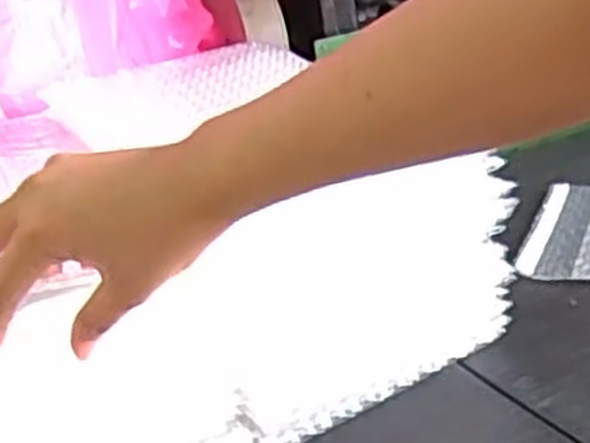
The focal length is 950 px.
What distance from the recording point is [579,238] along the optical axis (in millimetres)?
742

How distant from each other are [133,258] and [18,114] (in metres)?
0.357

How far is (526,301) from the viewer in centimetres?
66.0

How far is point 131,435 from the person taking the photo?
1.653 ft

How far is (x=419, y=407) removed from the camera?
566 mm

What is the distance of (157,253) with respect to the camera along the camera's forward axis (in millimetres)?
426

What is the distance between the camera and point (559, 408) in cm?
53.8

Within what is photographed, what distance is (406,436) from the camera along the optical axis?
0.540 m

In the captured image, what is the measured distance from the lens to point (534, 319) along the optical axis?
0.639m

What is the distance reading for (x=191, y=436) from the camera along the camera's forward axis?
519 millimetres

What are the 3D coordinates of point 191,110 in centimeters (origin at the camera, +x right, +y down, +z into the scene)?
(-7.1, -7.7, 67.0)

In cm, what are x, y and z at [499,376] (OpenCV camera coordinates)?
(12.7, 9.6, 57.7)

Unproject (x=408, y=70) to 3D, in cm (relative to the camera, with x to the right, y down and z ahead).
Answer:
(4.3, -5.7, 35.6)

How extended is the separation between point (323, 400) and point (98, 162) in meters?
0.203
